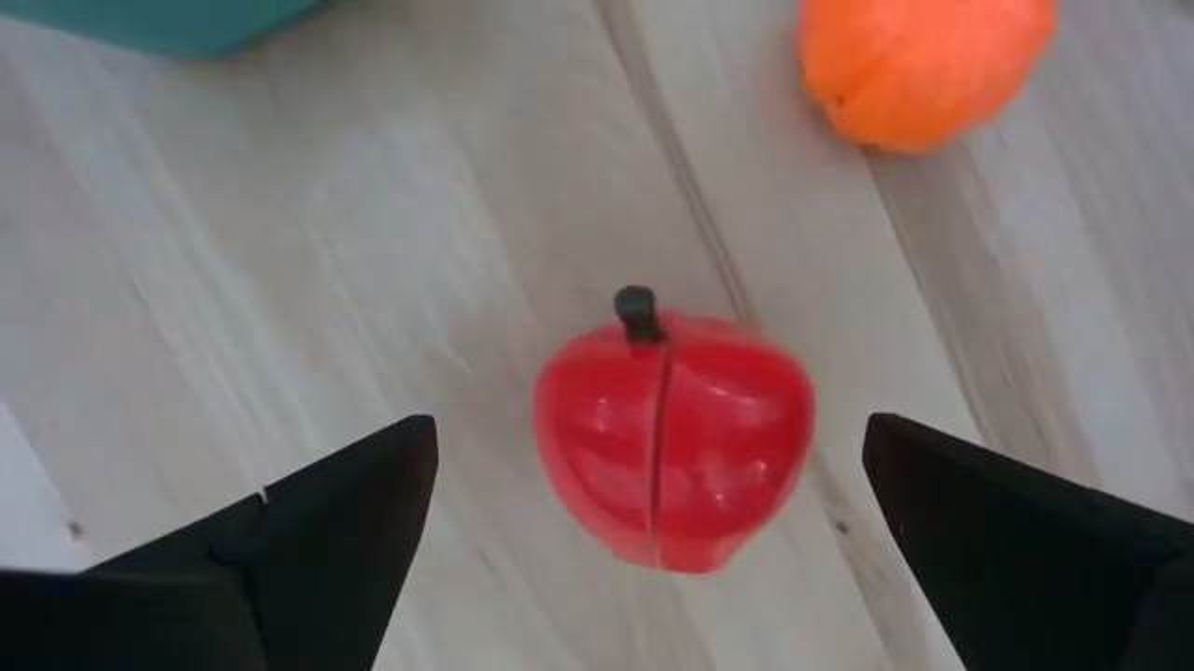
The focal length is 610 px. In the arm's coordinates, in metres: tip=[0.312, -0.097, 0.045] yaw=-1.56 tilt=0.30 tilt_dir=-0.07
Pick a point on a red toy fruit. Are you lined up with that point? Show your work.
Red toy fruit: pixel (674, 401)
Where the gripper would land: (656, 443)
Error right in the image ~ 0.004 m
Error up in the image ~ 0.008 m
Image right, in the arm's axes = (cos(yaw), sin(yaw)) = (cos(-1.56), sin(-1.56)) = (0.011, -1.000)
Image up, in the arm's axes = (-sin(yaw), cos(yaw)) = (1.000, 0.011)
Move = error right * image right + error up * image up = 0.004 * (0.011, -1.000) + 0.008 * (1.000, 0.011) = (0.008, -0.004) m
New position = tip + move = (0.312, -0.097) + (0.008, -0.004) = (0.320, -0.101) m
Length of the move = sqrt(0.008**2 + (-0.004)**2) = 0.009 m
Lined up (within 0.02 m)? 0.009 < 0.02, so yes
